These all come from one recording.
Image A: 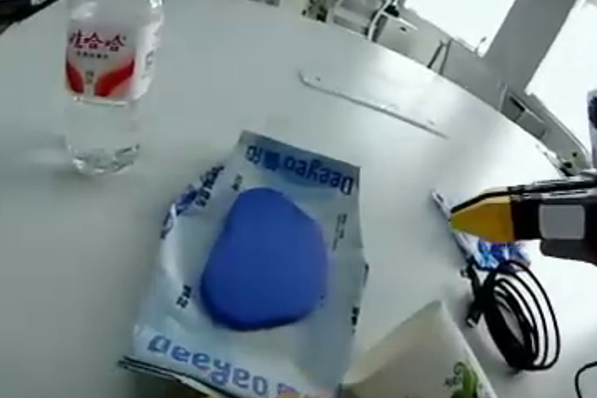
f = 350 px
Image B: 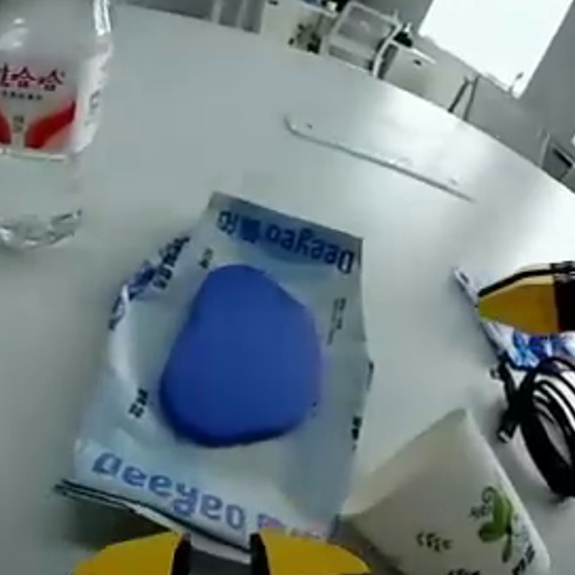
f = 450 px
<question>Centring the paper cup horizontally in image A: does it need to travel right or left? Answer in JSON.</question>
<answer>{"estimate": "left"}</answer>
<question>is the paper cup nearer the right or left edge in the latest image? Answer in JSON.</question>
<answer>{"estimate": "right"}</answer>
